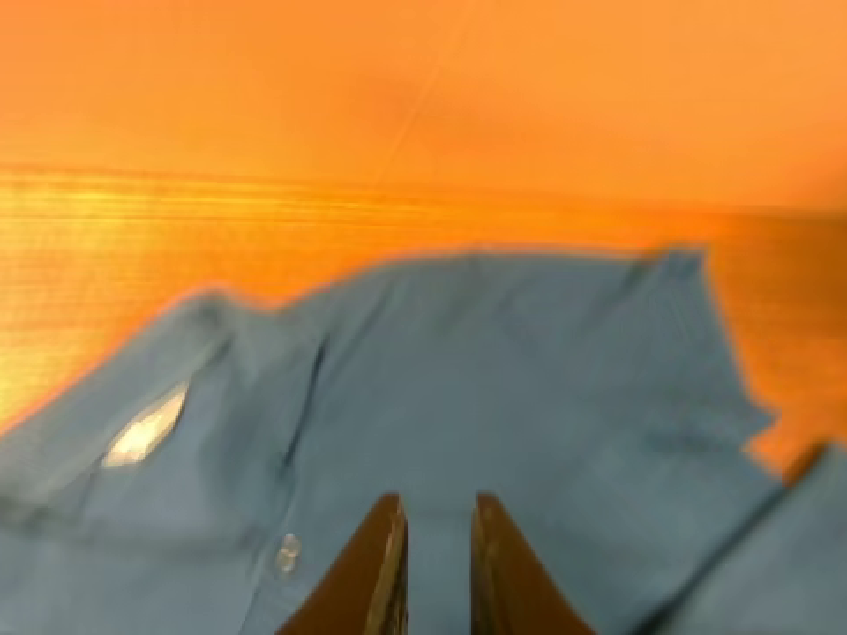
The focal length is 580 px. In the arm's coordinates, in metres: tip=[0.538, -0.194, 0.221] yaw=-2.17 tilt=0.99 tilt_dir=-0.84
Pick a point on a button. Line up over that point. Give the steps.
Button: pixel (288, 551)
Going straight down, the gripper lands at: (277, 588)
Error right in the image ≈ 0.003 m
Error up in the image ≈ 0.018 m
Image right, in the arm's axes = (cos(yaw), sin(yaw)) = (cos(-2.17), sin(-2.17)) = (-0.564, -0.826)
Image up, in the arm's axes = (-sin(yaw), cos(yaw)) = (0.826, -0.564)
Move = error right * image right + error up * image up = 0.003 * (-0.564, -0.826) + 0.018 * (0.826, -0.564) = (0.013, -0.013) m
Target = tip + move = (0.538, -0.194) + (0.013, -0.013) = (0.551, -0.207) m
Length of the move = sqrt(0.013^2 + (-0.013)^2) = 0.018 m
Already lined up (within 0.02 m)? 0.018 < 0.02, so yes
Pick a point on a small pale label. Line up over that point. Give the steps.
Small pale label: pixel (143, 429)
Going straight down, the gripper lands at: (277, 588)
Error right in the image ≈ -0.078 m
Error up in the image ≈ 0.072 m
Image right, in the arm's axes = (cos(yaw), sin(yaw)) = (cos(-2.17), sin(-2.17)) = (-0.564, -0.826)
Image up, in the arm's axes = (-sin(yaw), cos(yaw)) = (0.826, -0.564)
Move = error right * image right + error up * image up = -0.078 * (-0.564, -0.826) + 0.072 * (0.826, -0.564) = (0.103, 0.024) m
Target = tip + move = (0.538, -0.194) + (0.103, 0.024) = (0.641, -0.170) m
Length of the move = sqrt(0.103^2 + 0.024^2) = 0.106 m
Already lined up (within 0.02 m)? 0.106 >= 0.02, so no
